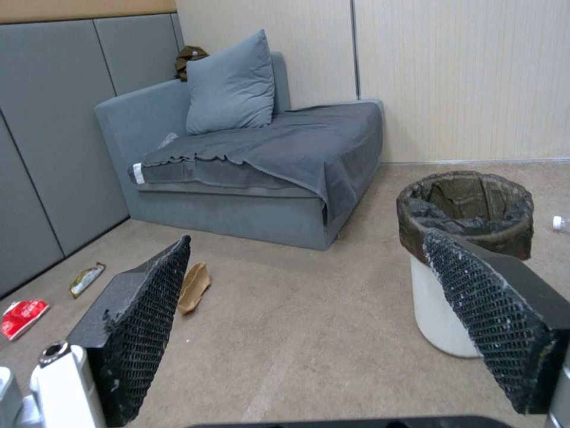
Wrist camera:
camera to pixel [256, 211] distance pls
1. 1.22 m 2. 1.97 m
1
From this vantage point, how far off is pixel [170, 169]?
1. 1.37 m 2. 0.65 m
1
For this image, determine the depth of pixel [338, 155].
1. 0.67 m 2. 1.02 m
2
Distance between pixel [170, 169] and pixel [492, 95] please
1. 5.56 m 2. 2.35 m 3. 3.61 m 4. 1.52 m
4
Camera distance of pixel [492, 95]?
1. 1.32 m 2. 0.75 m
1
